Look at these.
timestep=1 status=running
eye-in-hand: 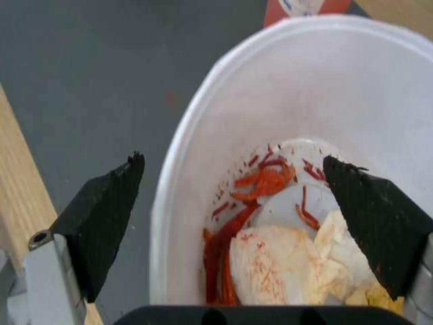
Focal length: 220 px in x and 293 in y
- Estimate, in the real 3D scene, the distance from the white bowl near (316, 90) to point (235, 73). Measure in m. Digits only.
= 0.084
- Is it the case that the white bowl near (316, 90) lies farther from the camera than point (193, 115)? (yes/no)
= yes
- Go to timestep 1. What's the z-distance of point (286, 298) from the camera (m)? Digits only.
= 0.152
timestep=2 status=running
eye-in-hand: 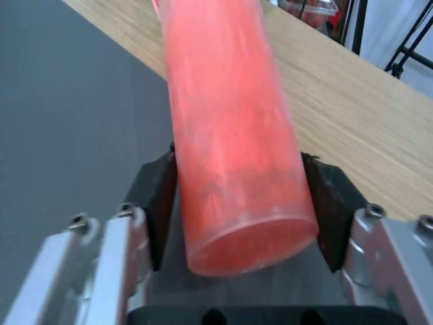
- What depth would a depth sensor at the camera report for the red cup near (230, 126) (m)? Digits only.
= 0.102
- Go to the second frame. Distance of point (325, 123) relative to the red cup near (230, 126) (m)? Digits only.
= 0.166
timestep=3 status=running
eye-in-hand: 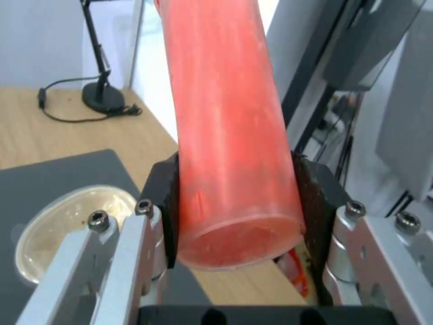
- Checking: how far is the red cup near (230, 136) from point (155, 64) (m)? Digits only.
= 0.845
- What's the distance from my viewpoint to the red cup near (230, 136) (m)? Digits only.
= 0.102
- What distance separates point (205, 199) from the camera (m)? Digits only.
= 0.098
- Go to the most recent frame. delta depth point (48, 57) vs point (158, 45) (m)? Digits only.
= 0.227
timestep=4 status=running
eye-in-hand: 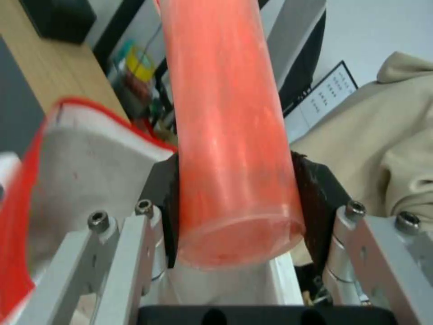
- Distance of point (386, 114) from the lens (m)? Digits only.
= 0.622
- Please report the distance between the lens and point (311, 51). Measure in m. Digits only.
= 1.291
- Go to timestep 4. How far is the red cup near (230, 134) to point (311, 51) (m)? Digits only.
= 1.395
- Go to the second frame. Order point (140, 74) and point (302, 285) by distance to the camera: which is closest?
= point (302, 285)
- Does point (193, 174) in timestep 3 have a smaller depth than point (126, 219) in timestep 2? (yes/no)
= no
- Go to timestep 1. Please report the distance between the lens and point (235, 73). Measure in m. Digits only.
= 0.141
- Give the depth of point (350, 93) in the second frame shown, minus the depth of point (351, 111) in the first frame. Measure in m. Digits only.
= 0.079
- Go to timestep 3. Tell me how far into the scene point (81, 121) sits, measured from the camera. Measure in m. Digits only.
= 0.710
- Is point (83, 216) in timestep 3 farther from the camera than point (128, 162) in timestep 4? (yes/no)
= yes
